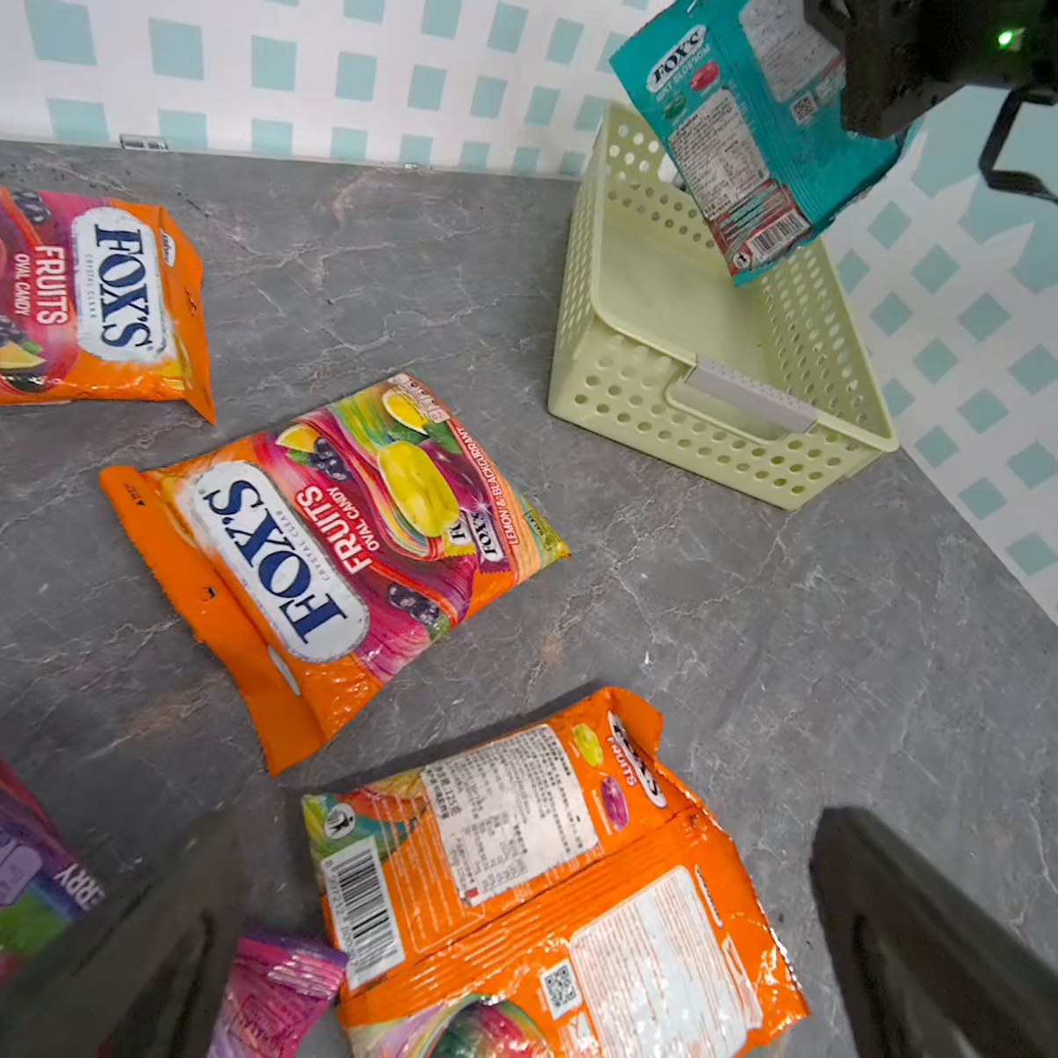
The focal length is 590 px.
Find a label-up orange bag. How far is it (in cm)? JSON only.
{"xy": [546, 916], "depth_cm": 20.9}
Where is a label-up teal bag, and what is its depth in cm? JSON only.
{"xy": [728, 71], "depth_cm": 35.7}
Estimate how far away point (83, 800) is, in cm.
19.7
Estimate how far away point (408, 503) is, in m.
0.285
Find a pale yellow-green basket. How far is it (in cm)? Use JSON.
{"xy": [722, 376], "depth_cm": 32.1}
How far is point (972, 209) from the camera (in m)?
0.520
